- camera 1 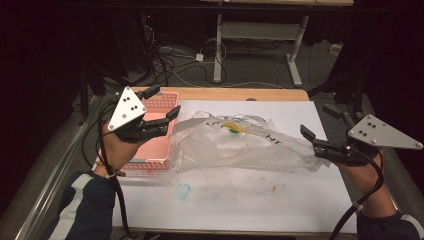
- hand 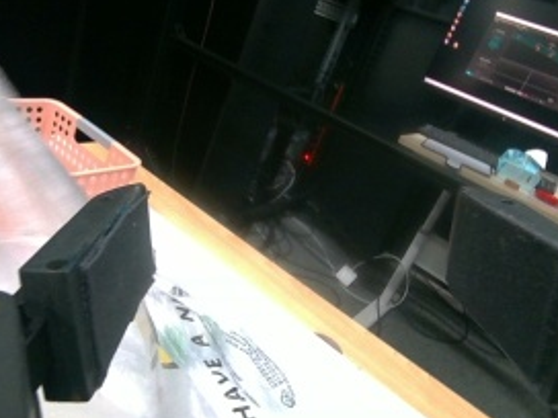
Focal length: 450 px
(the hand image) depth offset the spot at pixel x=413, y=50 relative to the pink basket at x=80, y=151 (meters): 1.31
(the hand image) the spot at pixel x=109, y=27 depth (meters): 1.46
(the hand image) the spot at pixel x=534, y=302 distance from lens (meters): 0.08
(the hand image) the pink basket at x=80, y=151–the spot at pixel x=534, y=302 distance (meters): 0.63
